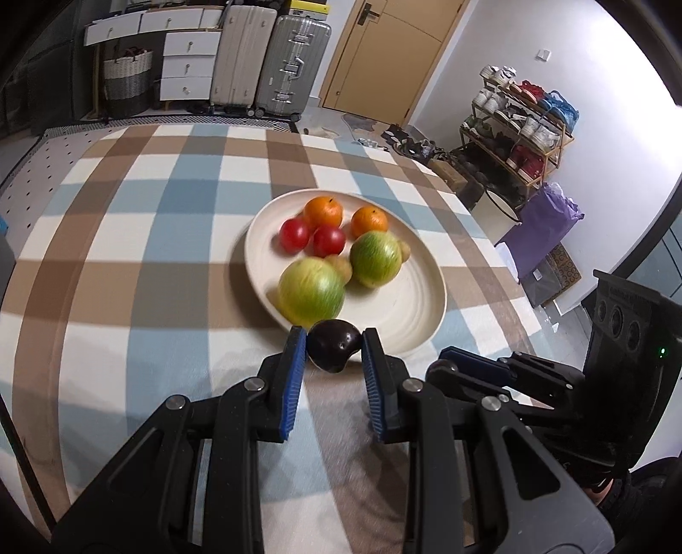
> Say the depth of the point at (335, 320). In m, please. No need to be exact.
Approx. 0.13 m
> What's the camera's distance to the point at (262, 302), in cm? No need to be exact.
Approx. 18 cm
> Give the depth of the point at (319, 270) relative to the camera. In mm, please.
Approx. 181 mm
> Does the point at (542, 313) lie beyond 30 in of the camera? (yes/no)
Yes
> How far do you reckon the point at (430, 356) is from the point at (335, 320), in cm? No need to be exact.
Approx. 15 cm
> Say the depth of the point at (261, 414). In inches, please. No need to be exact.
Approx. 3 in
